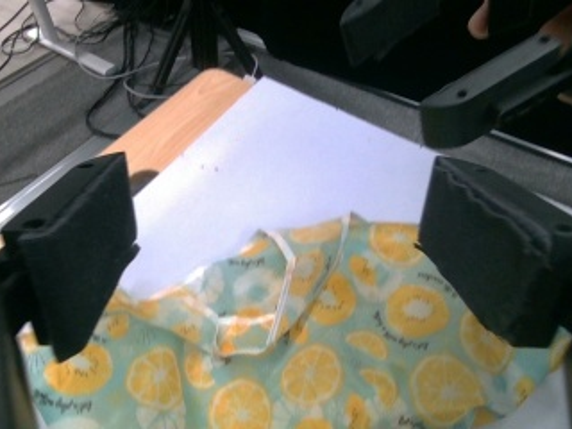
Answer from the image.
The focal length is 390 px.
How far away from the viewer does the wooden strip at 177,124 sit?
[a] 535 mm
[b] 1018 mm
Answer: a
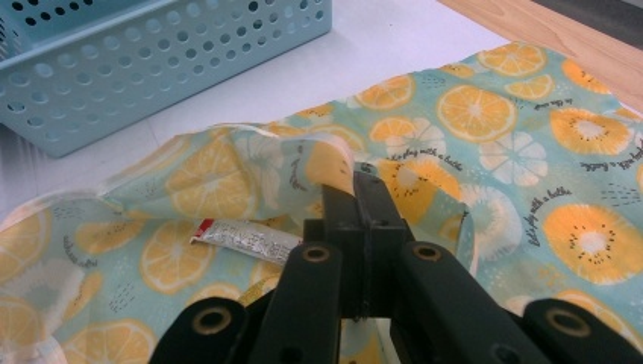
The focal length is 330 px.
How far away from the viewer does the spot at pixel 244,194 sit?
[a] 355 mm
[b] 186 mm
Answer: b
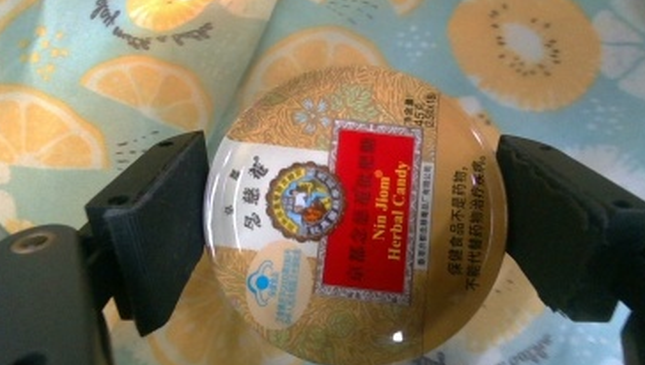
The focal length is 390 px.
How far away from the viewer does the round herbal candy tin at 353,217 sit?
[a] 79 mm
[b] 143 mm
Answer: a
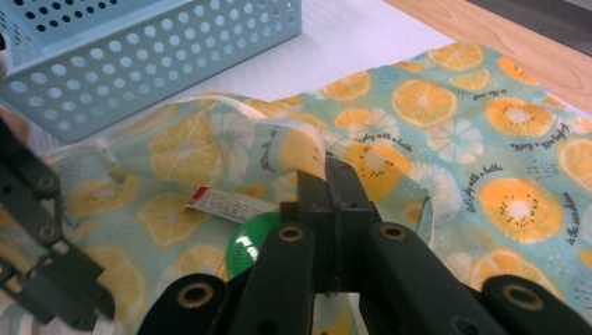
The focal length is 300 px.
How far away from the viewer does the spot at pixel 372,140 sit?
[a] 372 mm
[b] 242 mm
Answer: b
